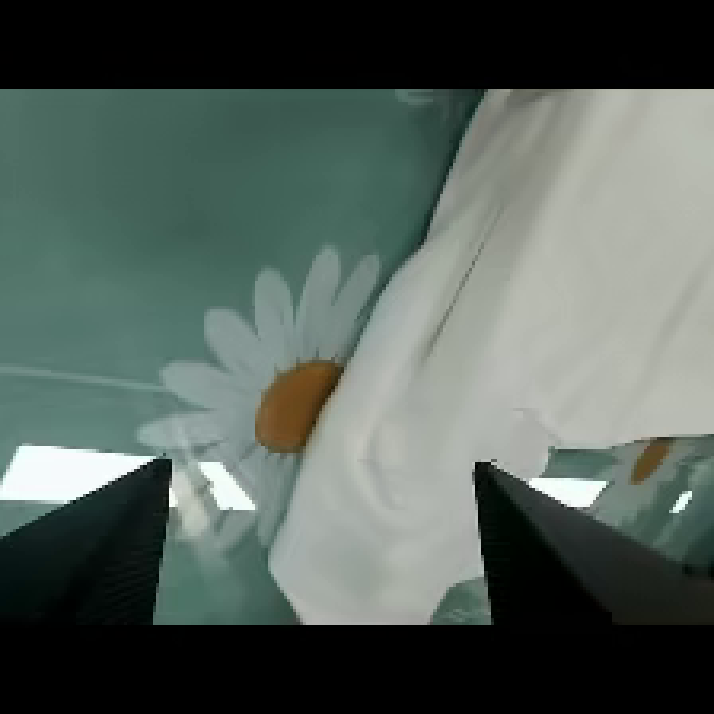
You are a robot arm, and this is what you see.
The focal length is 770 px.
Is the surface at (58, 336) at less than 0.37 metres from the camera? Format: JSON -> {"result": true}
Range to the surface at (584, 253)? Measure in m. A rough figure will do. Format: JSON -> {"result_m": 0.33}
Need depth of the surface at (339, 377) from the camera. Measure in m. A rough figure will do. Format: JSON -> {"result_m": 0.28}
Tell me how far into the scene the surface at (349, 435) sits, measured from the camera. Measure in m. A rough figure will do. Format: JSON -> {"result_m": 0.29}
